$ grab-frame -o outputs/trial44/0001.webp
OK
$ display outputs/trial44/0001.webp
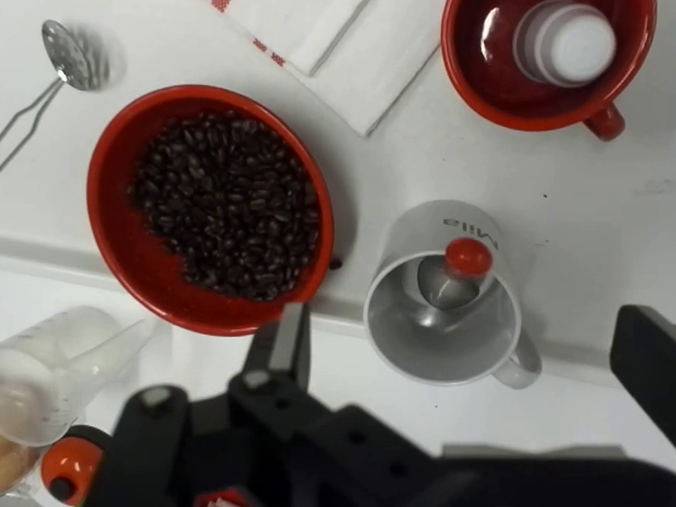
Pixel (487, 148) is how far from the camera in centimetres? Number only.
35

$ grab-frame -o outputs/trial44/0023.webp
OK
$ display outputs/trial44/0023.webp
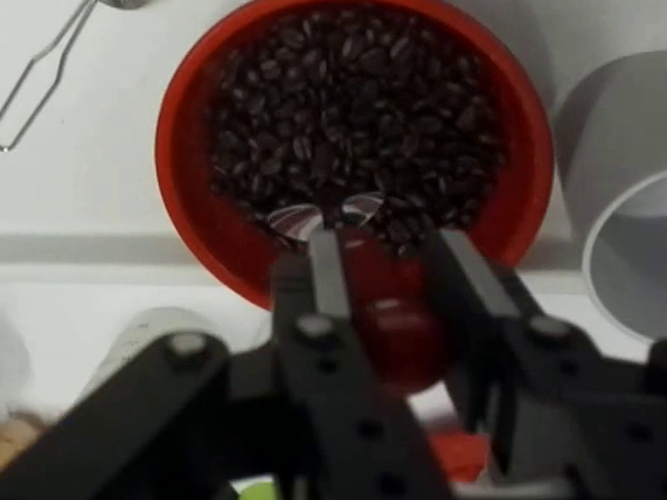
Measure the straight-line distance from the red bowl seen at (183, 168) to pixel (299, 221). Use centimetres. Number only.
6

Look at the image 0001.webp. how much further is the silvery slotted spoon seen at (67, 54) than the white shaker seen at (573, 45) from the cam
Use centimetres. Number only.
13

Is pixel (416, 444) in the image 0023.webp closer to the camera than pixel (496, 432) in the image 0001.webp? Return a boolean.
True

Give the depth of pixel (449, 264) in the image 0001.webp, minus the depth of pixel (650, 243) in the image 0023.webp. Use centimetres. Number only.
-10

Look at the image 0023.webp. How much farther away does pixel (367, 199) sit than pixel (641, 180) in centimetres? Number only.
10

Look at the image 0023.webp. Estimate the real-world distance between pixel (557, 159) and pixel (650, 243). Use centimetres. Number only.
5

